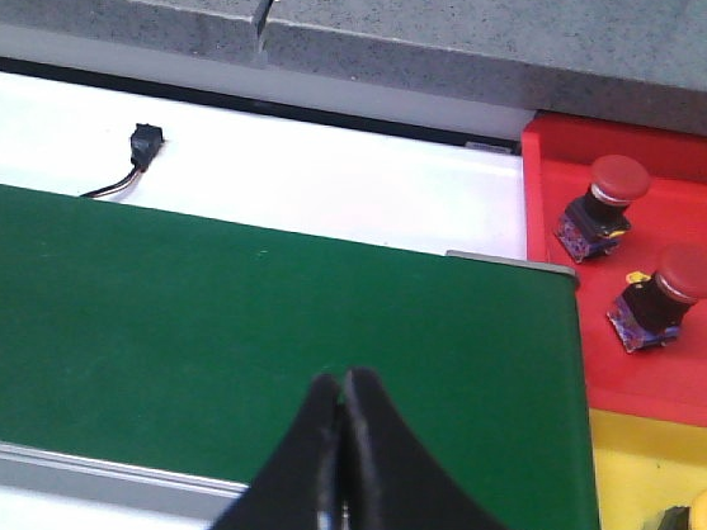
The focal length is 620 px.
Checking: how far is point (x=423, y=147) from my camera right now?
Roughly 52.2 cm from the viewpoint.
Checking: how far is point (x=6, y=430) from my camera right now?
Roughly 28.6 cm from the viewpoint.
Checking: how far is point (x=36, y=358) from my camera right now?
Roughly 30.8 cm from the viewpoint.
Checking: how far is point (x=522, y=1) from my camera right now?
Roughly 49.4 cm from the viewpoint.
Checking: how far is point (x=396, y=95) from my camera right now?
Roughly 50.2 cm from the viewpoint.
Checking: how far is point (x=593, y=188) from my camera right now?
Roughly 41.4 cm from the viewpoint.
